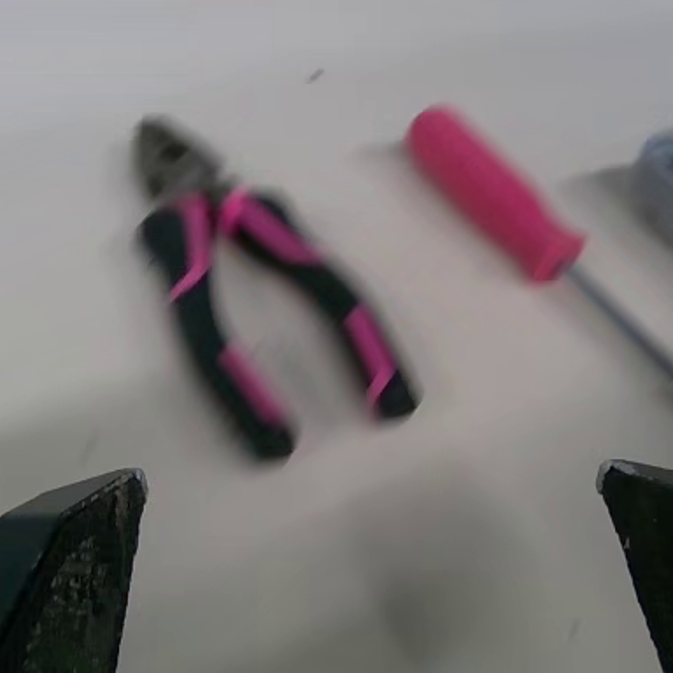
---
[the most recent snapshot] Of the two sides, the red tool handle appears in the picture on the right.
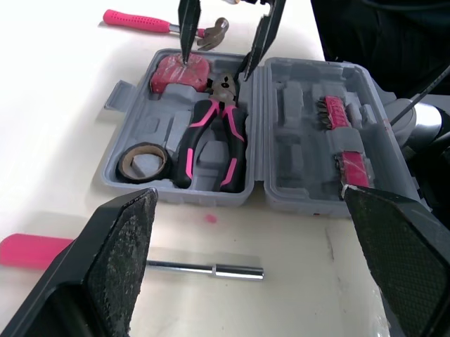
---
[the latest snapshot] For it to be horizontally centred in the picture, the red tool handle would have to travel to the right.
